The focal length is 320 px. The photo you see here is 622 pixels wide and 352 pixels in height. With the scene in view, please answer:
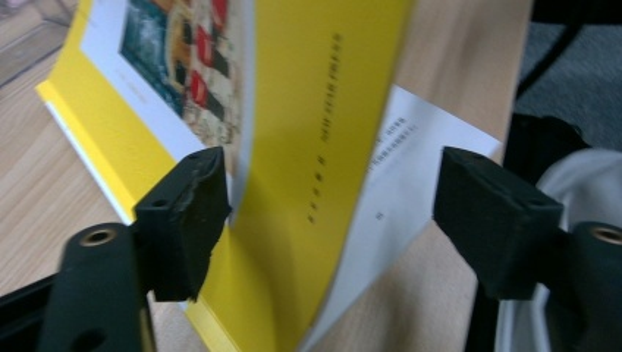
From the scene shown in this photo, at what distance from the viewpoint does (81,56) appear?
0.603ft

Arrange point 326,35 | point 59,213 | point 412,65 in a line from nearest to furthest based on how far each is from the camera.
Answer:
point 326,35
point 59,213
point 412,65

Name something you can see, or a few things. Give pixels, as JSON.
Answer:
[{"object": "raised yellow cover", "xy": [308, 147]}]

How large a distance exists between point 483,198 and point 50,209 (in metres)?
0.194

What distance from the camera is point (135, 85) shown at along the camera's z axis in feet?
0.516

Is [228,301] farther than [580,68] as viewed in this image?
No

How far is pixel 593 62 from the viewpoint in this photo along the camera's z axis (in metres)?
0.988

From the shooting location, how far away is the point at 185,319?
0.412 feet

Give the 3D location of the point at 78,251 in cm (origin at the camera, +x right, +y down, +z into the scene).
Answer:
(-4.6, 1.5, 6.2)

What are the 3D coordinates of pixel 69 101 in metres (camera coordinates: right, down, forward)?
(-0.143, -0.044, 0.187)

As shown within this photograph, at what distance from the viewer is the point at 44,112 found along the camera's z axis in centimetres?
20.2

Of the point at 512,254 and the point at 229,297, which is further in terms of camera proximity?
the point at 229,297

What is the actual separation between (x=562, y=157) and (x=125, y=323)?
12.45 inches

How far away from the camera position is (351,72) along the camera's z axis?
77 millimetres

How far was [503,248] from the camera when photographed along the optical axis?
73 millimetres

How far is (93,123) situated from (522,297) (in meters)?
0.205

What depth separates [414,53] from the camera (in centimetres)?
20.0

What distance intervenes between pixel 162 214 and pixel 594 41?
144.9 centimetres
